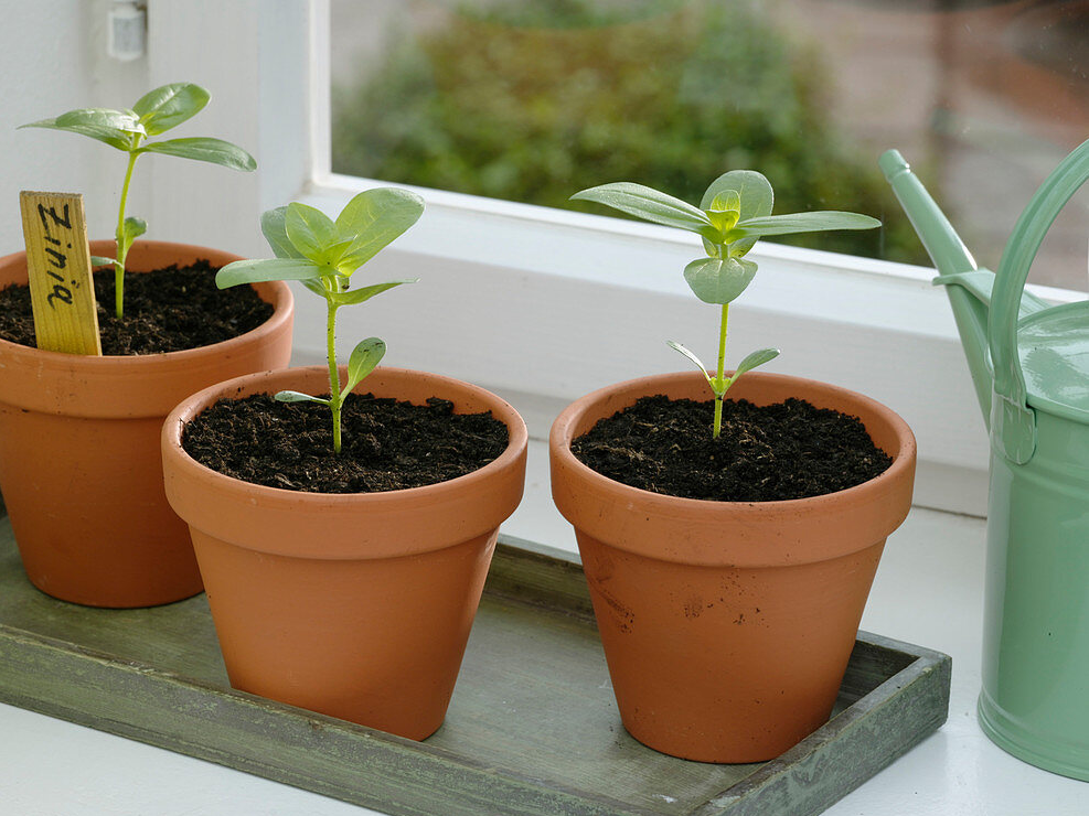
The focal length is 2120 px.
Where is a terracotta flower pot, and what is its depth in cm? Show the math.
Position in the image: (728, 580)
Opposite edges: (707, 758), (758, 373)
Span in pixels = sqrt((758 - 707)**2 + (758 - 373)**2) = 388 px
Physical span ~ 11.6 cm
Depth = focal length * physical span / span in pixels = 2120 * 11.6 / 388 = 63.4 cm
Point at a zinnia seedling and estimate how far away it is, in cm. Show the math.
Position in the image: (724, 246)
Opposite edges: (702, 197), (772, 358)
Span in pixels = sqrt((772 - 702)**2 + (358 - 197)**2) = 176 px
Physical span ~ 5.1 cm
Depth = focal length * physical span / span in pixels = 2120 * 5.1 / 176 = 61.4 cm
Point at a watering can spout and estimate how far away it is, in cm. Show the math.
Position in the image: (951, 270)
Opposite edges: (893, 149), (988, 421)
Span in pixels = sqrt((988 - 893)**2 + (421 - 149)**2) = 288 px
Physical span ~ 9.3 cm
Depth = focal length * physical span / span in pixels = 2120 * 9.3 / 288 = 68.5 cm
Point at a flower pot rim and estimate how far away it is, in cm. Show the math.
Position in the image: (727, 506)
Opposite edges: (550, 437), (914, 454)
Span in pixels = sqrt((914 - 550)**2 + (454 - 437)**2) = 364 px
Physical span ~ 10.9 cm
Depth = focal length * physical span / span in pixels = 2120 * 10.9 / 364 = 63.5 cm
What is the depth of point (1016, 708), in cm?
66.1
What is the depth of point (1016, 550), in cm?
64.4
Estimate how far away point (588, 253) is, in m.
0.854
